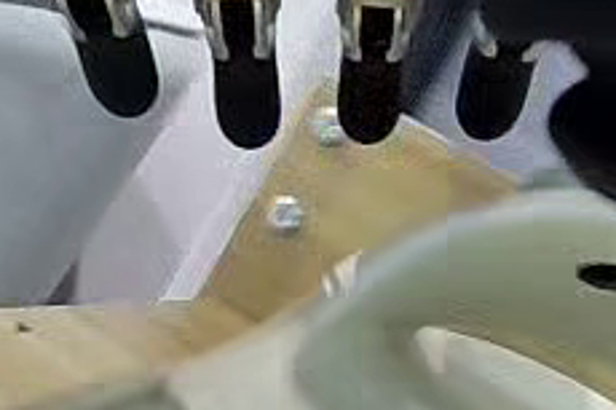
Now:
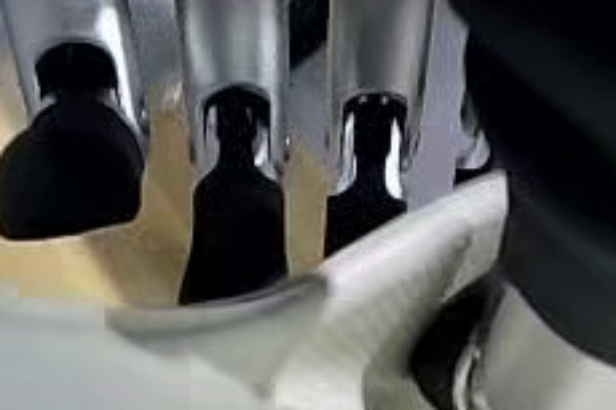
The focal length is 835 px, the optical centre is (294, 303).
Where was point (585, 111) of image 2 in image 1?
on the gripper
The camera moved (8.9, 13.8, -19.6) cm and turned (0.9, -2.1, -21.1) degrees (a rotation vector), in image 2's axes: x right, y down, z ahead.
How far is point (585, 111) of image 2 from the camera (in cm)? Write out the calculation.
Same point in image 1: it moves with the camera, so can't triangulate
Estimated depth ≈ 6.4 cm
